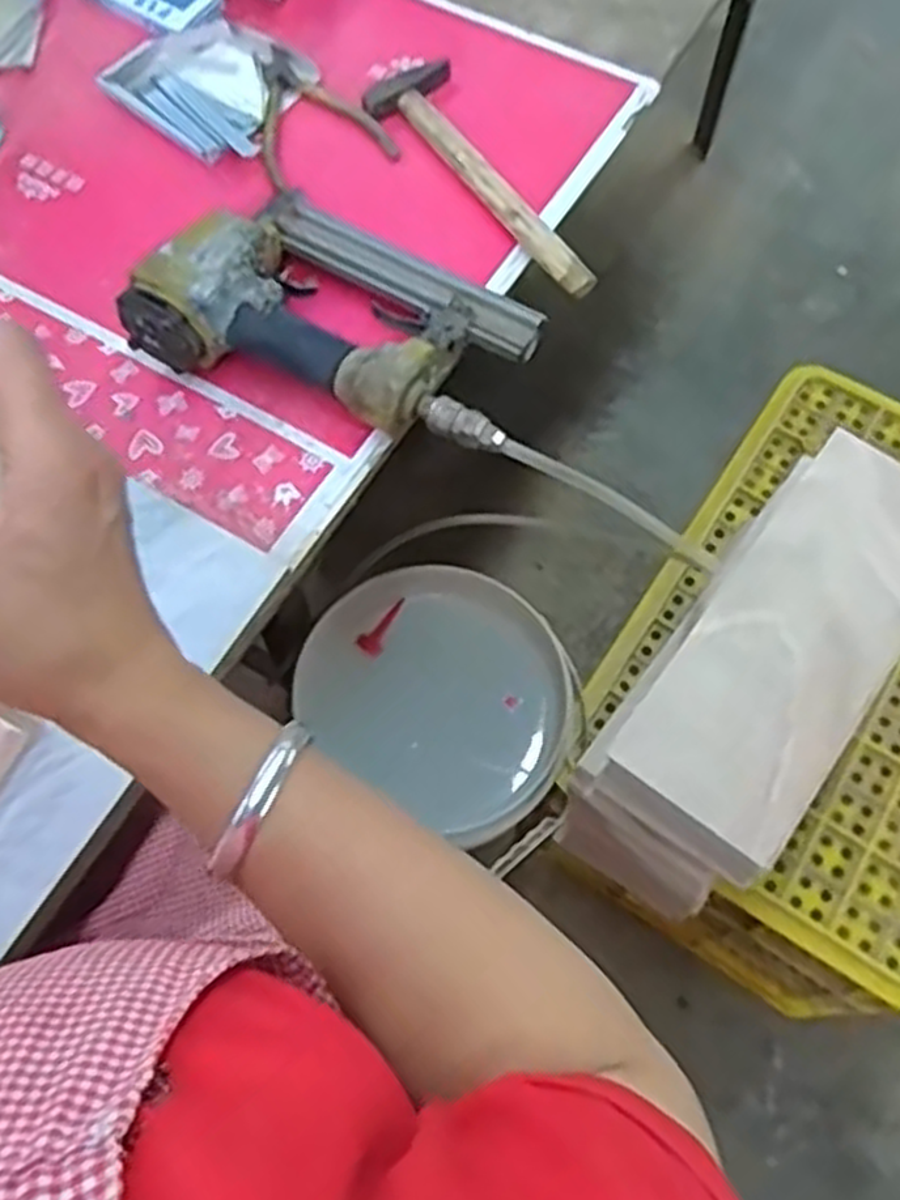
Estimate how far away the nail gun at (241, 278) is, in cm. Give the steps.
Edges: (137, 264), (539, 341)
Physical size ≈ 26.8 cm
Size in pixels = √((539 - 137)² + (341 - 264)²) = 409 px
Focal length ≈ 950 px
Distance from the camera = focal length · physical size / size in pixels = 950 · 26.8 / 409 = 62.2 cm
